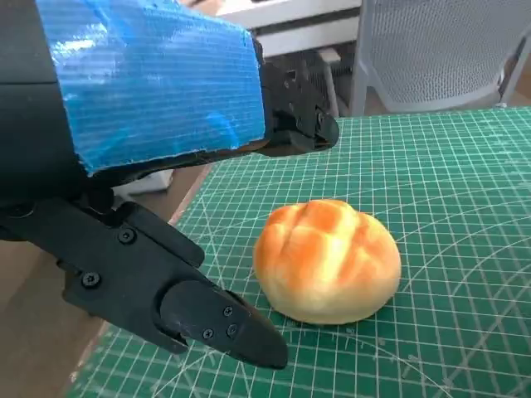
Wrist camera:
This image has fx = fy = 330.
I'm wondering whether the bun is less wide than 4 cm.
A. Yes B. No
B
